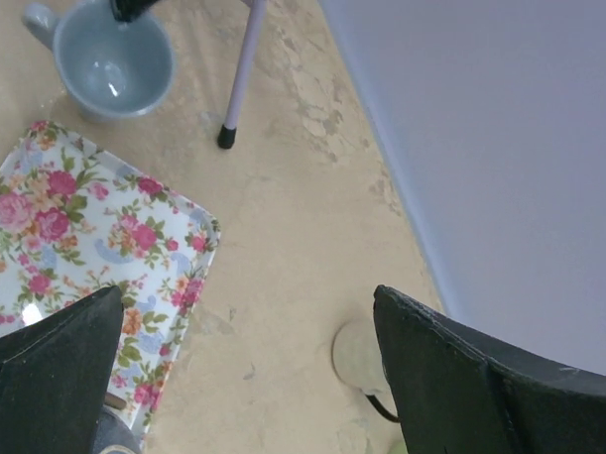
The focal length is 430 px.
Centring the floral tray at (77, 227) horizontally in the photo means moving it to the right.
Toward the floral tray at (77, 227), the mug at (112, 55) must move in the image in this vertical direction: down.
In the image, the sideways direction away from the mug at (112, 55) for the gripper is right.
